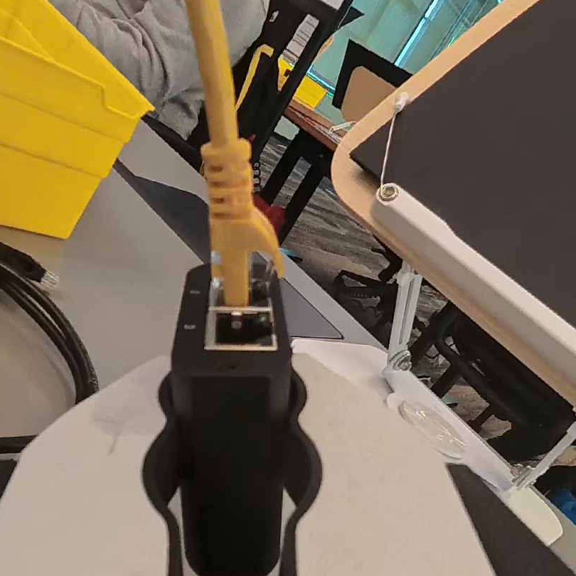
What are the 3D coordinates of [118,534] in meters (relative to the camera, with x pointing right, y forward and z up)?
(-0.024, 0.073, -0.035)

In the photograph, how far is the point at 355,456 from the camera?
9.3 centimetres

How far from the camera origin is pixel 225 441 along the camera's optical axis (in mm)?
99

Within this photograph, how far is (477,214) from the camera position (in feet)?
1.191

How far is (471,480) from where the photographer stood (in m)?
0.089

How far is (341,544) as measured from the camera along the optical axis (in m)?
0.074

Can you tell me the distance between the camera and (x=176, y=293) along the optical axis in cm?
42.0

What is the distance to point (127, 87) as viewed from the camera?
374 mm

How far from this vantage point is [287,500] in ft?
0.894

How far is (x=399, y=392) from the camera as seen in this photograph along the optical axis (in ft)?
1.576
